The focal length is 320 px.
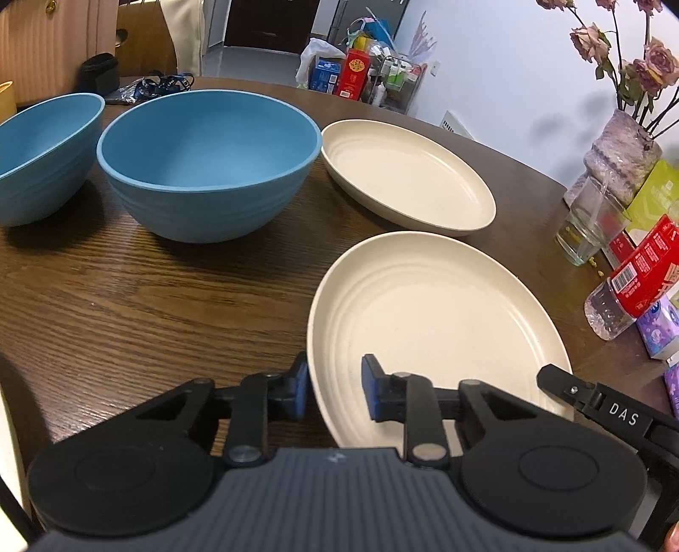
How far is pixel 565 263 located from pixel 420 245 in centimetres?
27.6

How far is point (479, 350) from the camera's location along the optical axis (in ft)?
0.648

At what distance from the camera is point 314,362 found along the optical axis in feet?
0.453

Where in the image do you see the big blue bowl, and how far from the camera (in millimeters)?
[208,157], 239 millimeters

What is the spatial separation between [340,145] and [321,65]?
1.676 m

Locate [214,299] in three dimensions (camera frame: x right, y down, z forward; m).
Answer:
(-0.076, 0.010, 0.183)

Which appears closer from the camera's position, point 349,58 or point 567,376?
point 567,376

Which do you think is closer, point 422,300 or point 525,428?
point 525,428

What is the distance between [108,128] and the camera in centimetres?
15.0

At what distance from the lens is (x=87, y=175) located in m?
0.217

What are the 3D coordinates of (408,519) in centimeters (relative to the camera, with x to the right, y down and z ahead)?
(1.1, 3.9, 4.1)

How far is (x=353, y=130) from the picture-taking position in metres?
0.340

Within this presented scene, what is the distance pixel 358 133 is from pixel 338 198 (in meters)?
0.121

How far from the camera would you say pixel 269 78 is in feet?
8.917

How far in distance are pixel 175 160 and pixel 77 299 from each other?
13.8 centimetres

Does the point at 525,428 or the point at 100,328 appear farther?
the point at 100,328

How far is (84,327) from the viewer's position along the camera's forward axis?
14.3cm

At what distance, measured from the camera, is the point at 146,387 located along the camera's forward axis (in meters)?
0.138
